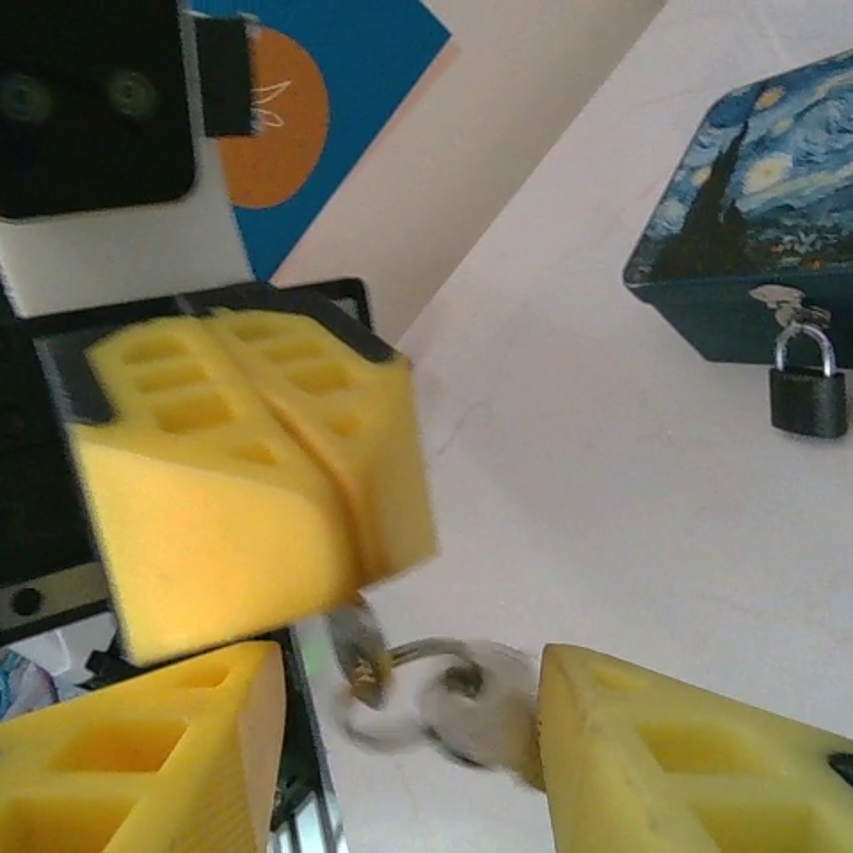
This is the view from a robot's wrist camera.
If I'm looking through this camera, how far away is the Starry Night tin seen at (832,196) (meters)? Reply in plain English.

The estimated depth of the Starry Night tin seen at (832,196) from the camera is 0.282 meters.

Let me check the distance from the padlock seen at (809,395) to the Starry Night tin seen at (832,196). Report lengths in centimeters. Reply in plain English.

In the real scene, the padlock seen at (809,395) and the Starry Night tin seen at (832,196) are separated by 8.3 centimeters, point to point.

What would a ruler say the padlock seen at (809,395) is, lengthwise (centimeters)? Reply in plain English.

Based on the photo, the length of the padlock seen at (809,395) is estimated at 4.8 centimeters.

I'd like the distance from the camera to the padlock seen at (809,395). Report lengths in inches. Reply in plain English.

Relative to the camera, the padlock seen at (809,395) sits at a depth of 11.9 inches.

